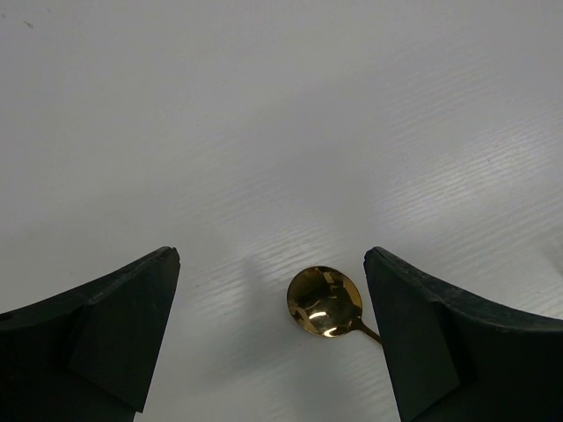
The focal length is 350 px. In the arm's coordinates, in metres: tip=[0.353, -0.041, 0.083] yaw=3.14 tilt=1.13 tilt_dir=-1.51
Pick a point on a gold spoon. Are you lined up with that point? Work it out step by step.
Gold spoon: pixel (323, 298)
Going straight down, the gripper lands at: (291, 267)
Offset right in the picture ≈ 0.020 m
Offset up in the picture ≈ -0.019 m
Picture right, in the arm's axes = (cos(yaw), sin(yaw)) = (cos(3.14), sin(3.14)) = (-1.000, 0.002)
Picture up, in the arm's axes = (-sin(yaw), cos(yaw)) = (-0.002, -1.000)
Move = offset right × picture right + offset up × picture up = 0.020 × (-1.000, 0.002) + (-0.019) × (-0.002, -1.000) = (-0.020, 0.019) m
Goal = tip + move = (0.353, -0.041) + (-0.020, 0.019) = (0.333, -0.022) m
Distance to move = √((-0.020)² + 0.019²) = 0.028 m
Lined up (within 0.02 m)? 0.028 ≥ 0.02, so no
